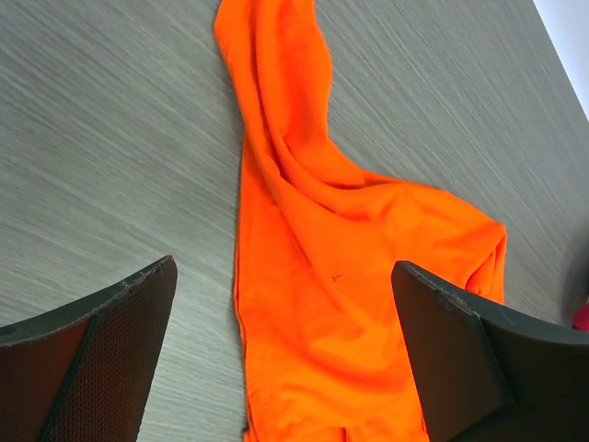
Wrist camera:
**Question:** How far is the surface at (364, 215) located from the surface at (254, 268) (mm)?
**Answer:** 101 mm

**Question:** How far is the surface at (457, 268) located from the surface at (86, 181) (mm)?
**Answer:** 351 mm

**Question:** How far is the surface at (384, 251) located from the surface at (436, 115) (mm)?
**Answer:** 162 mm

**Question:** At what distance from the camera does the surface at (436, 115) appear (mm)?
**Answer:** 368 mm

**Question:** Say whether the surface at (254, 268) sits closer to the lens than the surface at (384, 251) does.
**Answer:** yep

**Question:** Distance of the surface at (457, 268) from the lens (mm)?
**Answer:** 385 mm

